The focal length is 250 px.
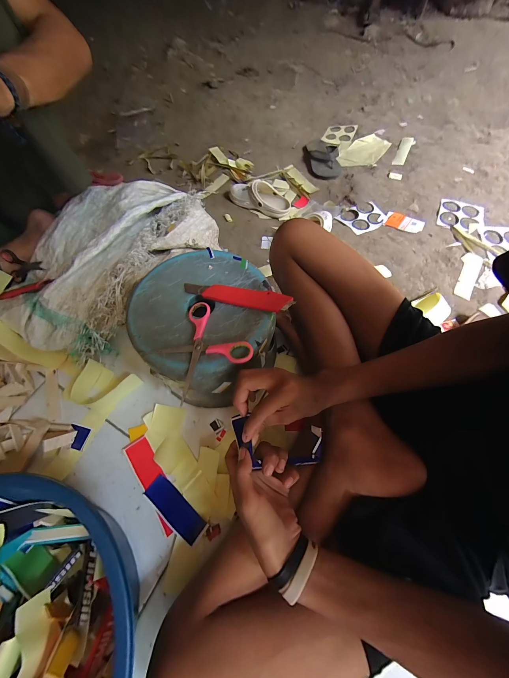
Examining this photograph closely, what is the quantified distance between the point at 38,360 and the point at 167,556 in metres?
0.434

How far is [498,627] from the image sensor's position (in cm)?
23.9

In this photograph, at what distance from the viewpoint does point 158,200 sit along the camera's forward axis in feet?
1.888

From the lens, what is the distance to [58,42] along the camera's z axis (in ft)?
1.414

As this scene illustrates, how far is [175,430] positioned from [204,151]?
1202 millimetres

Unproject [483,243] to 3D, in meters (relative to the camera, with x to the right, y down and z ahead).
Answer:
(0.693, -0.289, 0.762)

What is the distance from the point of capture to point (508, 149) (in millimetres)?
939

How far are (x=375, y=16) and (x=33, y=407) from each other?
2531mm

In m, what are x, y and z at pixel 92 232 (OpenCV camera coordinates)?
(-0.363, -0.238, 0.562)

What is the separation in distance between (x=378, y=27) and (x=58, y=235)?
224.6 cm

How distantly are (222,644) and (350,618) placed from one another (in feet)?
0.447

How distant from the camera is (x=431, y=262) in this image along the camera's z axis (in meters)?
0.740

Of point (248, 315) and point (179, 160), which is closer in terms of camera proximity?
point (248, 315)

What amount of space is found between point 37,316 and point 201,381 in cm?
38.6

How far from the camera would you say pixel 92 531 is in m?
0.293

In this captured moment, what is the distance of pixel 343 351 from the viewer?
0.402 m

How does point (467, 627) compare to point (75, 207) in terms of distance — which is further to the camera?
point (75, 207)

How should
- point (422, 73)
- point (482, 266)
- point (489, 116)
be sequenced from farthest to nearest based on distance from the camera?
point (422, 73), point (489, 116), point (482, 266)

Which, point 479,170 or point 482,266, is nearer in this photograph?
point 482,266

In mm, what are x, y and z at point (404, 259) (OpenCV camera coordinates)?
(441, -234, 740)

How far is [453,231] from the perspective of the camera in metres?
0.785

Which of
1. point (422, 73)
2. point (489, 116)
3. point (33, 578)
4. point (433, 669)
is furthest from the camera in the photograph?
point (422, 73)

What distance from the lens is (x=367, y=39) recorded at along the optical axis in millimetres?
1524
